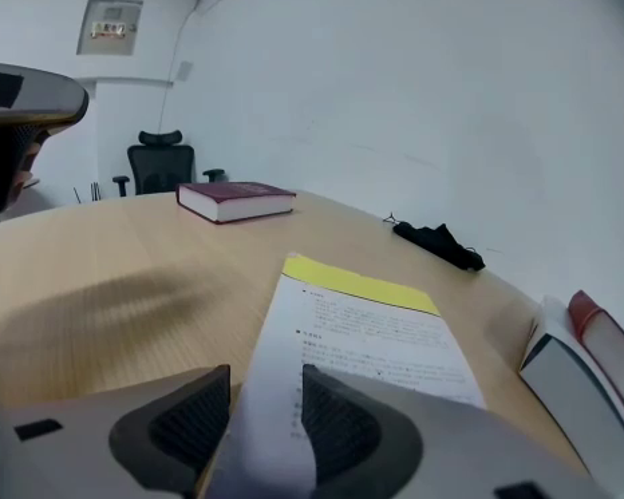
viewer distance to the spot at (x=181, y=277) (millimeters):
171
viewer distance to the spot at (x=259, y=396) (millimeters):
89
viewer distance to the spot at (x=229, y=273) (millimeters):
200
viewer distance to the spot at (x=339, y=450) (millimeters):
60
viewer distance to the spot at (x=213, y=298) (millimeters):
159
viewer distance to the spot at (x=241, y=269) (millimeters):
212
